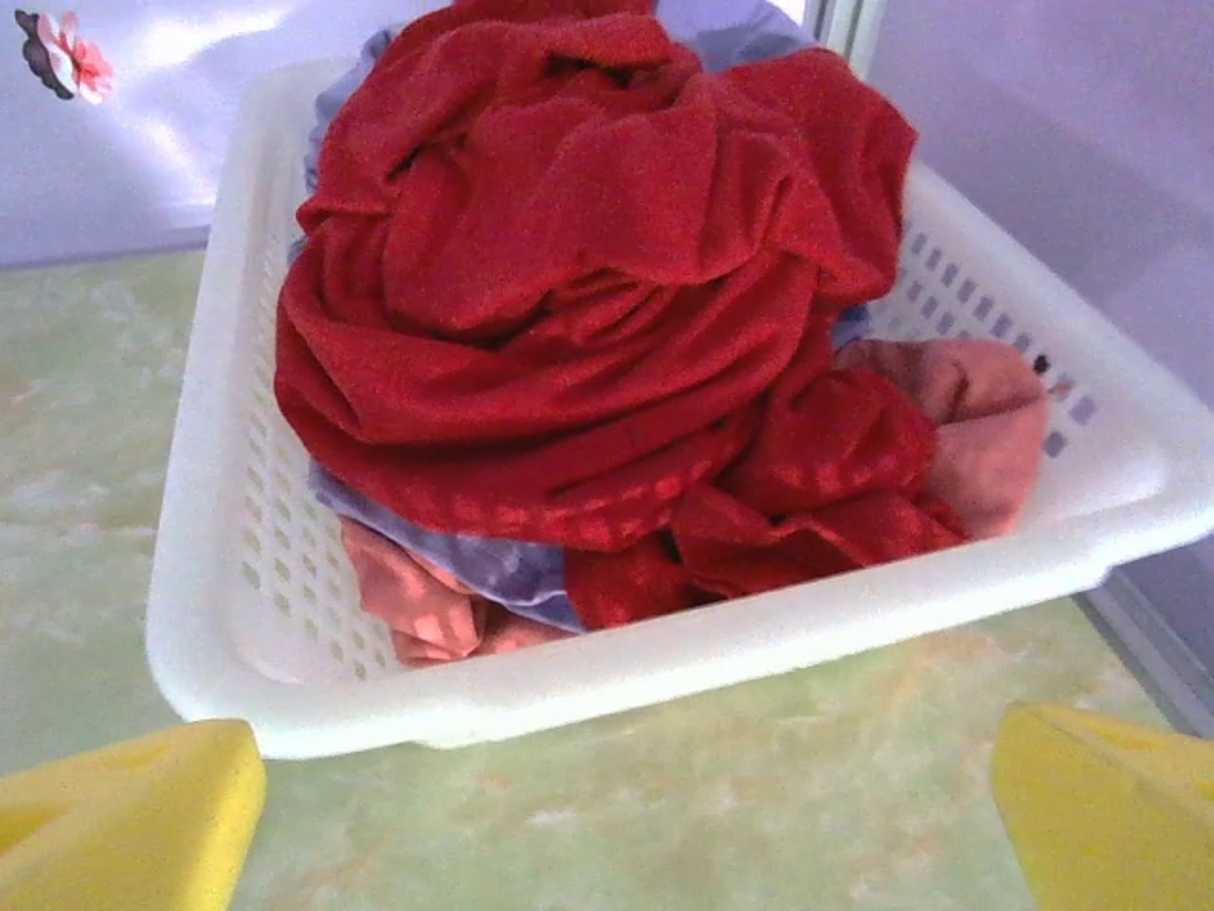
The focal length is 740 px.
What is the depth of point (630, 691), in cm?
14.3
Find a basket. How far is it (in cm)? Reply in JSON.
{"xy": [205, 572], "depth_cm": 15.8}
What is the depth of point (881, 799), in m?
0.228
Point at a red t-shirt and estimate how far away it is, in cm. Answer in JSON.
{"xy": [590, 285], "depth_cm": 21.4}
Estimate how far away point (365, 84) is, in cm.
30.1
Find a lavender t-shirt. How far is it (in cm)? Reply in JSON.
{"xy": [484, 572], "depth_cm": 22.8}
